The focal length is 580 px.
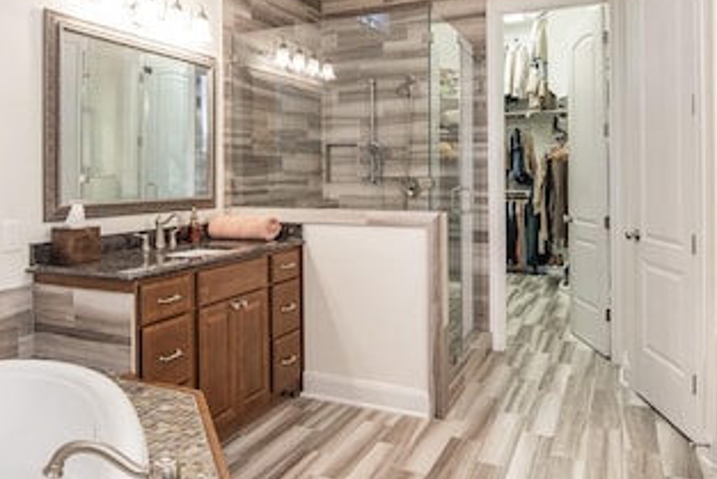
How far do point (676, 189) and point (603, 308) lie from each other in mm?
1467

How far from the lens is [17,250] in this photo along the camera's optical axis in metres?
2.32

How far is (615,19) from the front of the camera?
12.1ft

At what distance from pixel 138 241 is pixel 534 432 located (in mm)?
2162

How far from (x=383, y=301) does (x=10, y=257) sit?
5.90ft

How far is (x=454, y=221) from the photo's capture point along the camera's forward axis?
3.97 meters

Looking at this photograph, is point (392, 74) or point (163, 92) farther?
point (392, 74)

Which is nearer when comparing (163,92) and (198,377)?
(198,377)

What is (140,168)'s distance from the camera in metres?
2.94

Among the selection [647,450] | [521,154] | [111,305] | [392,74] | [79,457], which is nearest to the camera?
[79,457]

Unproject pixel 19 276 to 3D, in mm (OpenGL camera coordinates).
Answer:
(-1400, -141, -2338)

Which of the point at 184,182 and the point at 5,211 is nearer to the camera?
the point at 5,211

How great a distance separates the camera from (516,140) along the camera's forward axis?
7.11 meters

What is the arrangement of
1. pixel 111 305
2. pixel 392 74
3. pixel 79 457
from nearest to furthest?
pixel 79 457
pixel 111 305
pixel 392 74

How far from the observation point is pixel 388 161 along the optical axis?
427cm

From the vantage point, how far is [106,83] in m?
2.66

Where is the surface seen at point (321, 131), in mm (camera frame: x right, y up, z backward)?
(-301, 854, -4451)

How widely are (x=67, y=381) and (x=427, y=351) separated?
183 cm

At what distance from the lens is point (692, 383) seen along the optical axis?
285 cm

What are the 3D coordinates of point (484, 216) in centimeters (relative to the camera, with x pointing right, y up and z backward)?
(88, 19, -426)

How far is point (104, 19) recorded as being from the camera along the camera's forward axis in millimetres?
2606

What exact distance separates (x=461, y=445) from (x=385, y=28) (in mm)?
2877

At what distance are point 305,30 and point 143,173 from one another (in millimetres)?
1948
